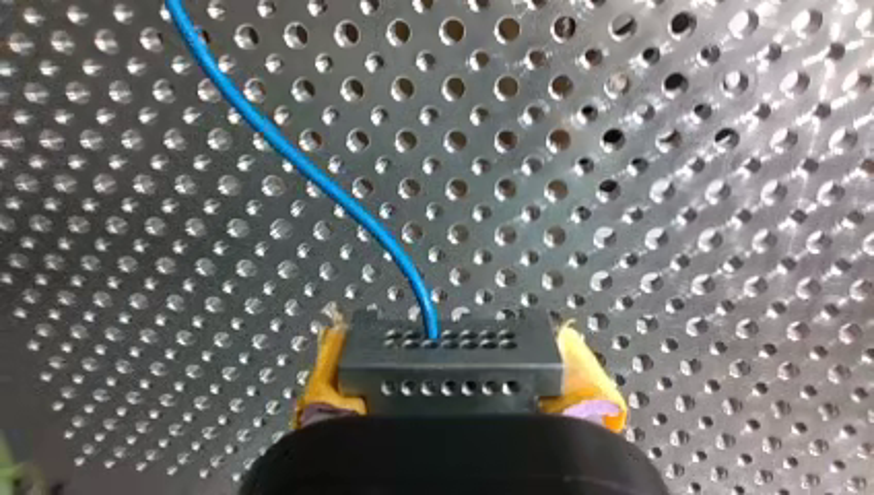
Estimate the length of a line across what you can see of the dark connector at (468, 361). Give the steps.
True size ≈ 4.2 cm
Endpoints: (339, 361), (561, 361)
Size in the image = 561 − 339 = 222 px
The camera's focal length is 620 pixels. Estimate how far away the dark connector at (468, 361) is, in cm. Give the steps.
Depth = focal length × true size ÷ size in the image = 620 × 4.2 ÷ 222 = 11.7 cm
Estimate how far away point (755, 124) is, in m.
0.232
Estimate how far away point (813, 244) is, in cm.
24.8
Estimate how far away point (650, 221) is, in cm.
25.5
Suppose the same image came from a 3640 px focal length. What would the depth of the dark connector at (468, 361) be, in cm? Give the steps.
Depth = focal length × true size ÷ size in the image = 3640 × 4.2 ÷ 222 = 68.9 cm
